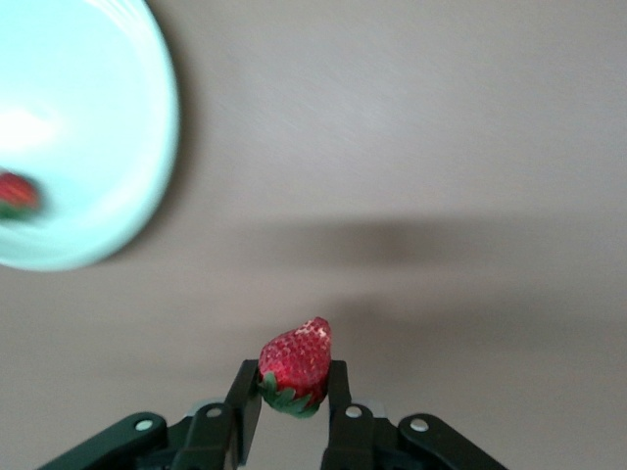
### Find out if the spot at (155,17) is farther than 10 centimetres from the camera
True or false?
true

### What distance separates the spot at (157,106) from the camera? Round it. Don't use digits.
twenty-one centimetres

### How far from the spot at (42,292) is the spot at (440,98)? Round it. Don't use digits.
twenty-nine centimetres

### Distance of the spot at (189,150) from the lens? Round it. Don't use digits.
twenty-three centimetres

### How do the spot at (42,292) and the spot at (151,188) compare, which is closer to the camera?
the spot at (151,188)

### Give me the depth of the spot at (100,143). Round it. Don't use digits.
twenty-four centimetres

